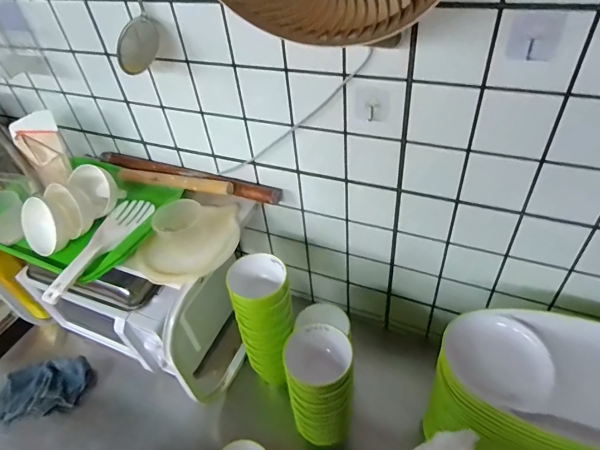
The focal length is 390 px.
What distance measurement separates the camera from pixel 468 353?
0.614 meters

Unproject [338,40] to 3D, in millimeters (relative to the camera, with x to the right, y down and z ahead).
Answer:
(40, -189, 404)

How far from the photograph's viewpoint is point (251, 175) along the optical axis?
85.8 cm

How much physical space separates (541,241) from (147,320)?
772 mm

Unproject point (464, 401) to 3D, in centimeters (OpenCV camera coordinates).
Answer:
(25.2, 27.1, 60.4)

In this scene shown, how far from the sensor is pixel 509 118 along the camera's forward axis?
21.98 inches

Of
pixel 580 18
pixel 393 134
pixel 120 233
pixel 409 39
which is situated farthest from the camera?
pixel 120 233

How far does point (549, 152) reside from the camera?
0.575 m

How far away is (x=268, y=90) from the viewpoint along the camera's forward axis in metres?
0.696

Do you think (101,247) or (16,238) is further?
(16,238)

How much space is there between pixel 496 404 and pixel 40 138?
1022mm

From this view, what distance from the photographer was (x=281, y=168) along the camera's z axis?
79.9cm

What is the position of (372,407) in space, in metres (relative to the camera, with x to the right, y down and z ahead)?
(0.192, 0.486, 1.047)

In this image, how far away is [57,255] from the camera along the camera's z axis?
0.779 metres

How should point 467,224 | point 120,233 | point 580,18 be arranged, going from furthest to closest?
point 120,233
point 467,224
point 580,18

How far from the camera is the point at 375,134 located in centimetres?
66.5

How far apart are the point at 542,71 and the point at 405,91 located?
176 mm

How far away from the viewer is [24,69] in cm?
93.7

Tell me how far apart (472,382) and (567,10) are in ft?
1.667

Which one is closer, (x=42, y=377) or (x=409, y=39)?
(x=409, y=39)

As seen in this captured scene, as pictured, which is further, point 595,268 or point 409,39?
point 595,268

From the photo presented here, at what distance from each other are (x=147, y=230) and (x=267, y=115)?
12.70 inches

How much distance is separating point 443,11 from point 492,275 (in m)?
0.493
